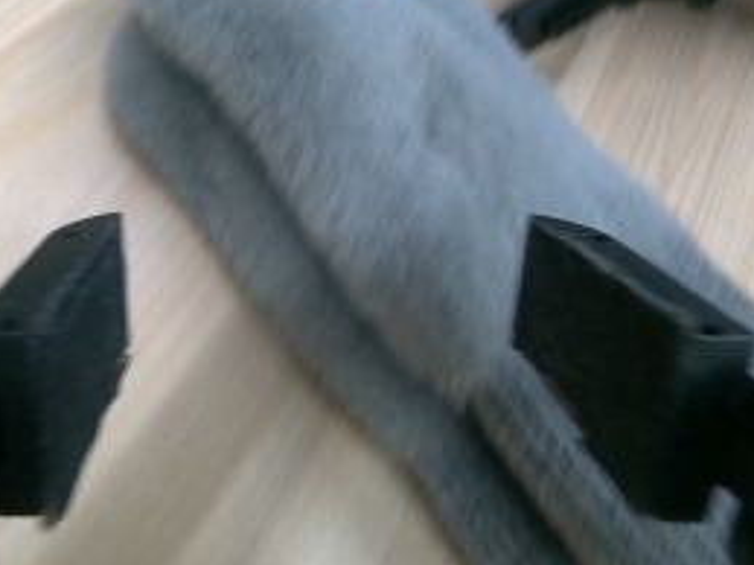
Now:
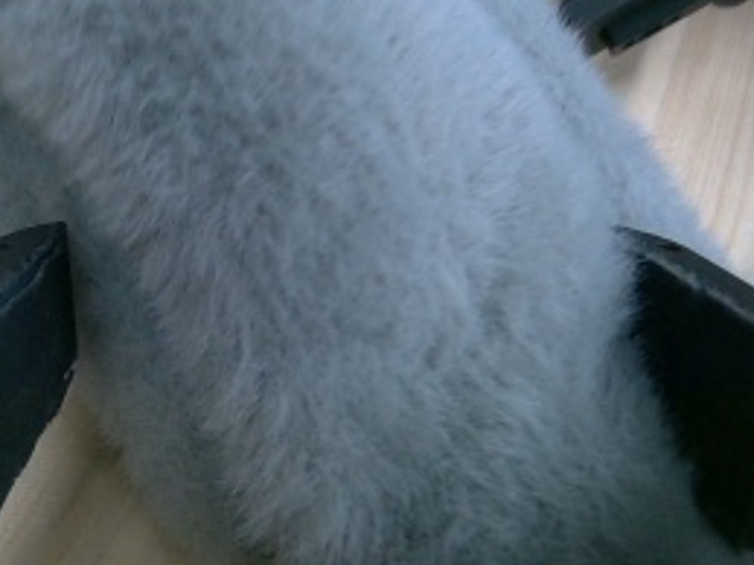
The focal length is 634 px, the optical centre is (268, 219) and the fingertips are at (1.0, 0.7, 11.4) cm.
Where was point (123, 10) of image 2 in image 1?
[240, 12]
